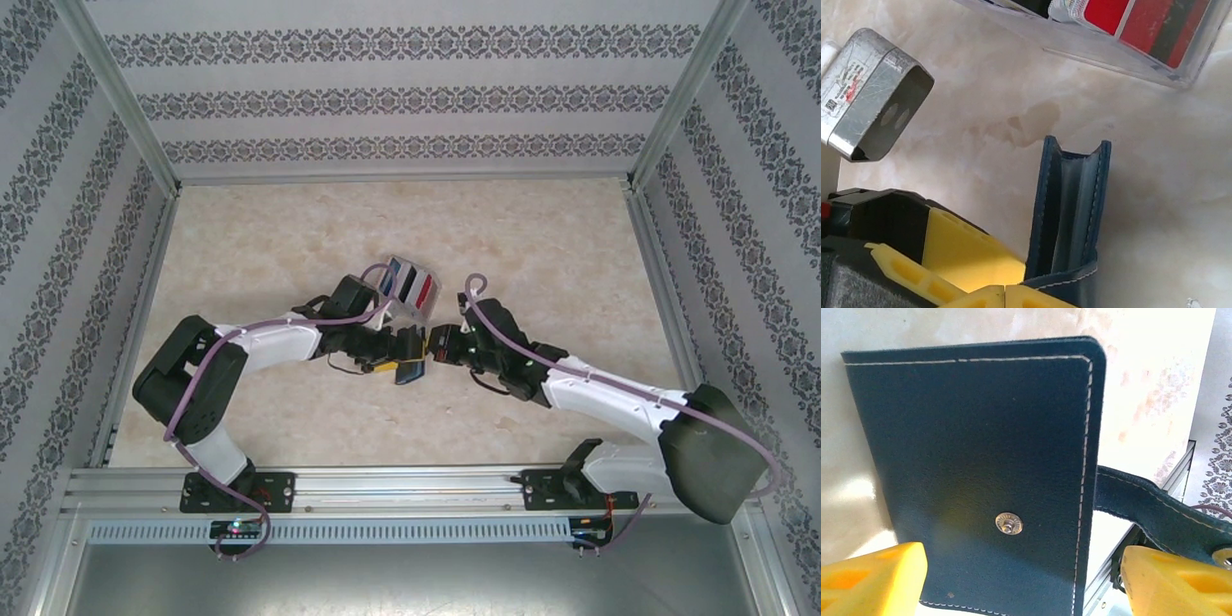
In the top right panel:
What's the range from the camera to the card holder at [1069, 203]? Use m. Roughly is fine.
roughly 0.19m

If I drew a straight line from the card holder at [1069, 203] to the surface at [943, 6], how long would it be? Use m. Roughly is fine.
roughly 0.21m

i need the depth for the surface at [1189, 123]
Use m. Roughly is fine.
roughly 0.18m

